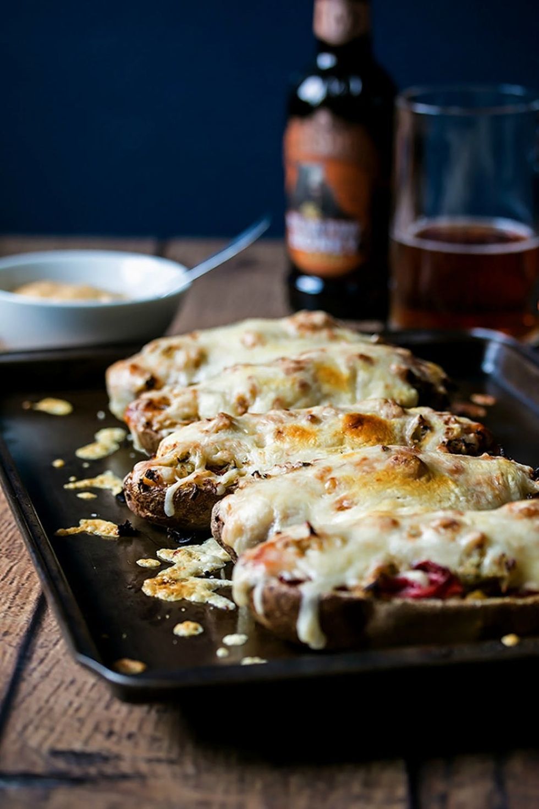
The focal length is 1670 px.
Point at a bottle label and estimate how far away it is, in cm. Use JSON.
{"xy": [328, 193], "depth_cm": 91.2}
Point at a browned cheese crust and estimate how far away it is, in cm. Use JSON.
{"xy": [279, 451], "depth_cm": 65.5}
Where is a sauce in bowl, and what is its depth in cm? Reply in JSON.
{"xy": [66, 292], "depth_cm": 87.0}
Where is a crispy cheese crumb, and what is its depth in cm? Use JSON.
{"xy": [188, 590], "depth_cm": 61.6}
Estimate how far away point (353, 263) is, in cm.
92.1
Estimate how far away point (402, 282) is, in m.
0.912
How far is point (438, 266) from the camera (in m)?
0.889
